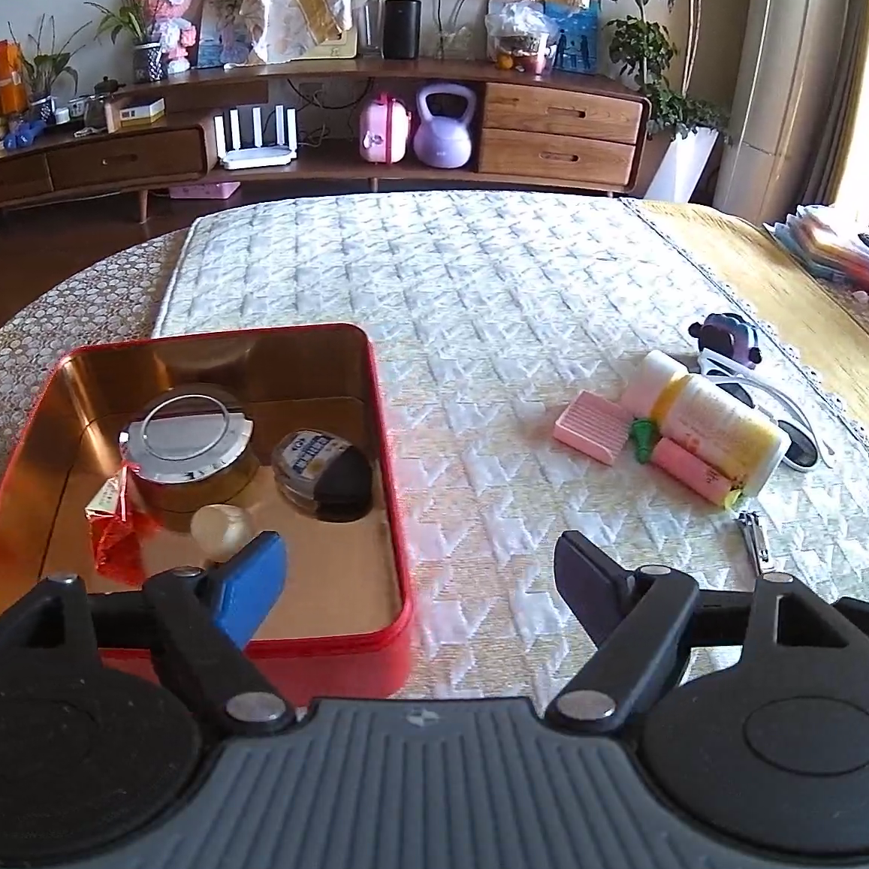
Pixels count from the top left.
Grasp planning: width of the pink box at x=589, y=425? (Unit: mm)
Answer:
44 millimetres.
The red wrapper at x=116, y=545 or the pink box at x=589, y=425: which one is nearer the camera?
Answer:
The red wrapper.
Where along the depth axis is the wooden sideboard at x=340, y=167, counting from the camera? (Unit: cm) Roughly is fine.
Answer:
160 centimetres.
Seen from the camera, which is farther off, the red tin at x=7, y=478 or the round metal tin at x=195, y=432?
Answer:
The round metal tin.
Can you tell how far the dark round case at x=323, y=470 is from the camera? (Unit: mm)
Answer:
274 millimetres.
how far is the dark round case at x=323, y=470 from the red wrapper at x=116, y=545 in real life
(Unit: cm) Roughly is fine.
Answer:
11 centimetres.
